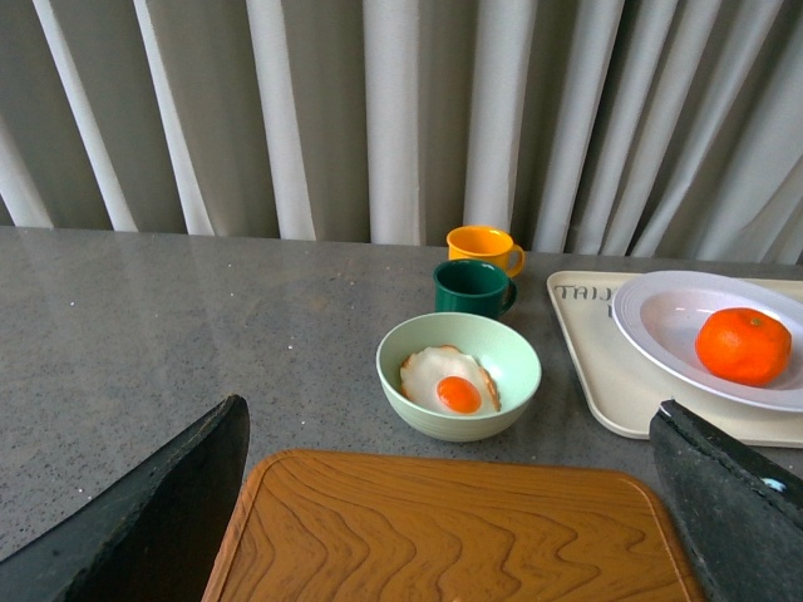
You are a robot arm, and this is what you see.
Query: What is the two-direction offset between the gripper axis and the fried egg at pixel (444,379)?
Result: right by 2.8 cm / down by 19.3 cm
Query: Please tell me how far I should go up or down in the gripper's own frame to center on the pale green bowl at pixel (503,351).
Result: down by 18.4 cm
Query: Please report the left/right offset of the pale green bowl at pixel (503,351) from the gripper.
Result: right by 8.2 cm
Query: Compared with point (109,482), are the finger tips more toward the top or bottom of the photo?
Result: top
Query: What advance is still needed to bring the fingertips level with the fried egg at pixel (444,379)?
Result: 25.8 cm
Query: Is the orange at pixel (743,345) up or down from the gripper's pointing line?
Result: down
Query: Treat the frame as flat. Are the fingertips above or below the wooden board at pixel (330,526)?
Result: above
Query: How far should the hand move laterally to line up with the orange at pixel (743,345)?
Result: right by 28.8 cm
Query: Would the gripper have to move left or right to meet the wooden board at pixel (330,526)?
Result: left
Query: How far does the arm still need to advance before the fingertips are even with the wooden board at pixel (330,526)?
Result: 13.1 cm
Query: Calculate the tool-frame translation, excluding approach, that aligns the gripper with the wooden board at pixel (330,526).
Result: left by 5.4 cm / down by 21.3 cm
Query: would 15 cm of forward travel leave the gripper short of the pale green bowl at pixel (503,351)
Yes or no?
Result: yes
